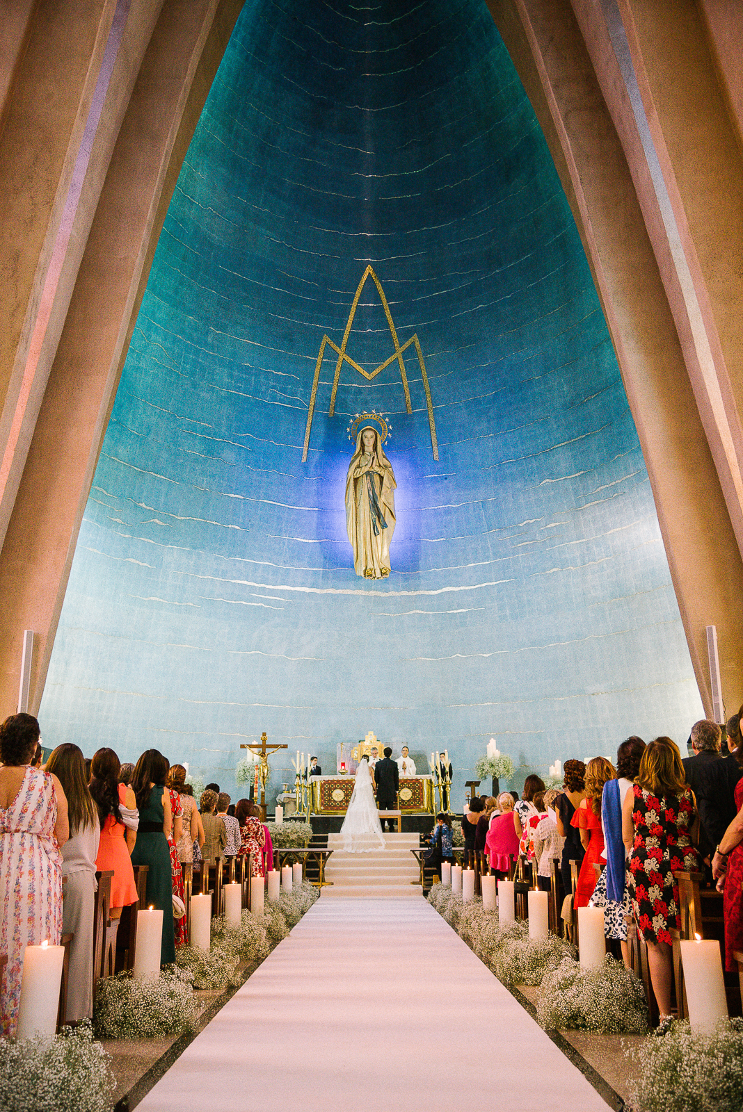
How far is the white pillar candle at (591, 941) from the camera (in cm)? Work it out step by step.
Opposite edges: (588, 906), (590, 968)
Actual span ≈ 30.1 cm
Span in pixels = √((590 − 588)² + (968 − 906)²) = 62 px
Focal length ≈ 900 px
Distance from the camera = focal length × actual span / span in pixels = 900 × 30.1 / 62 = 436.9 cm
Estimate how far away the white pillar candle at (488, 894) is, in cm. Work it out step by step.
Opposite edges: (488, 875), (489, 909)
Actual span ≈ 30.2 cm
Span in pixels = √((489 − 488)² + (909 − 875)²) = 34 px
Distance from the camera = focal length × actual span / span in pixels = 900 × 30.2 / 34 = 799.4 cm
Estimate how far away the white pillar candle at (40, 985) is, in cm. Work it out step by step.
Opposite edges: (44, 942), (34, 1035)
Actual span ≈ 29.7 cm
Span in pixels = √((44 − 34)² + (1035 − 942)²) = 94 px
Distance from the camera = focal length × actual span / span in pixels = 900 × 29.7 / 94 = 284.4 cm
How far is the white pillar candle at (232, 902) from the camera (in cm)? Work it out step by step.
Opposite edges: (233, 883), (233, 926)
Actual span ≈ 31.4 cm
Span in pixels = 926 − 883 = 43 px
Distance from the camera = focal length × actual span / span in pixels = 900 × 31.4 / 43 = 657.2 cm
